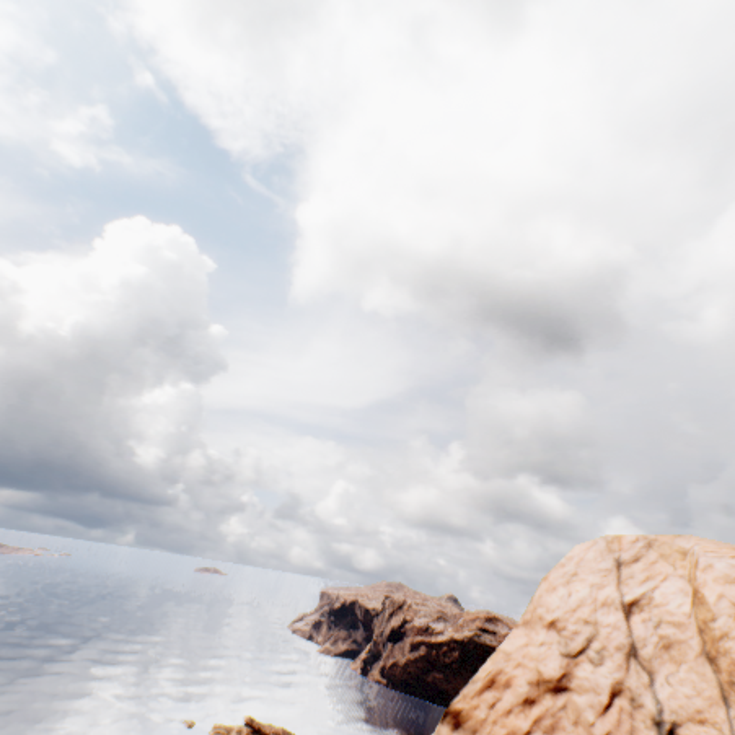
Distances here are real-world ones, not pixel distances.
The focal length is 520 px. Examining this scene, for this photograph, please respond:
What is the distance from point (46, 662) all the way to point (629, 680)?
84.0 metres

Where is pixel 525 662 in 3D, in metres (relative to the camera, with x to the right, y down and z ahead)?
(13.79, 25.68, 45.85)

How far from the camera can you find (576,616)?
45.6 metres

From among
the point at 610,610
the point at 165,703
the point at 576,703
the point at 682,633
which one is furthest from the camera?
the point at 165,703

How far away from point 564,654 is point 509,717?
6819 millimetres

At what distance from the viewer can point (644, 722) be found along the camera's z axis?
35970 millimetres

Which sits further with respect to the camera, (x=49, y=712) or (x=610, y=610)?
(x=49, y=712)

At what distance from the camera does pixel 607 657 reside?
41142 mm

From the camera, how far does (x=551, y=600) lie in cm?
4864

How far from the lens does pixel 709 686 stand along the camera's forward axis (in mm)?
32893

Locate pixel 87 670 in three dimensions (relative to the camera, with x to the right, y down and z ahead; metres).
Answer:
(-42.24, 46.10, 81.47)

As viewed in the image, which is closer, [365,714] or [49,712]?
[49,712]

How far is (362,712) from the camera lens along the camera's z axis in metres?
81.7

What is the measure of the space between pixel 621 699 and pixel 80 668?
78.8m

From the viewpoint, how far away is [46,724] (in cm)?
5942

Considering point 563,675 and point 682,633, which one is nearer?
point 682,633

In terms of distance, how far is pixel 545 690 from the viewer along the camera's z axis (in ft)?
142

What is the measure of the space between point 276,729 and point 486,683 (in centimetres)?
3395

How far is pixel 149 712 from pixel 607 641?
5750 centimetres

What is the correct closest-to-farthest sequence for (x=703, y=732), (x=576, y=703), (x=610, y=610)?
(x=703, y=732) < (x=576, y=703) < (x=610, y=610)

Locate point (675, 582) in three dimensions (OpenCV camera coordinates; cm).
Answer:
(2399, 1682, 4064)

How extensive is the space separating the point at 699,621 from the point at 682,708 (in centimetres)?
542

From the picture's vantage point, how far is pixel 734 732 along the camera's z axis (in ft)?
99.4
